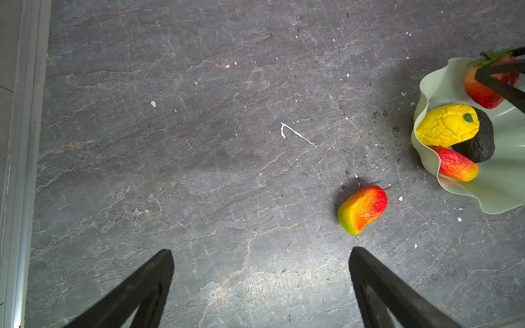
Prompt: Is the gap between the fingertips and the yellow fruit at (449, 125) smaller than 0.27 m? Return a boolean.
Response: False

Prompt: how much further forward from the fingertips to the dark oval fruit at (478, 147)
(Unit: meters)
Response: About 0.215 m.

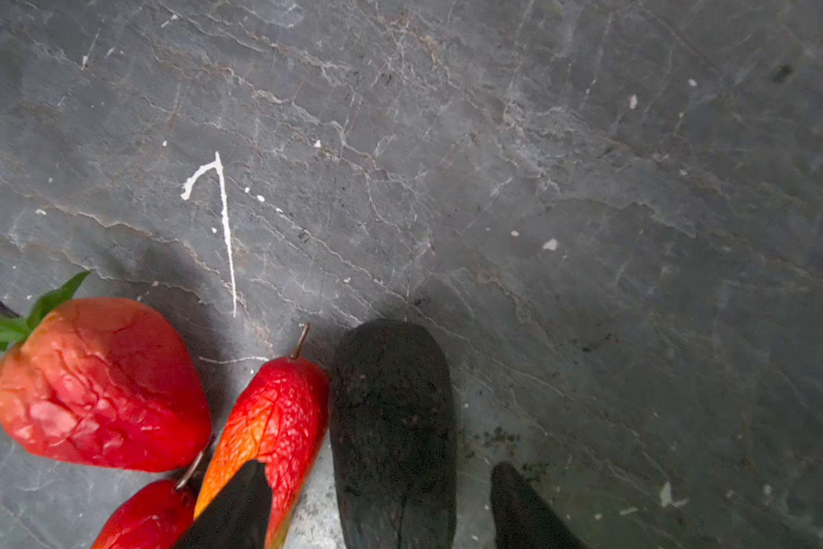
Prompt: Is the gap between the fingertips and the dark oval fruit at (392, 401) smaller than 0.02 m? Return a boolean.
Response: False

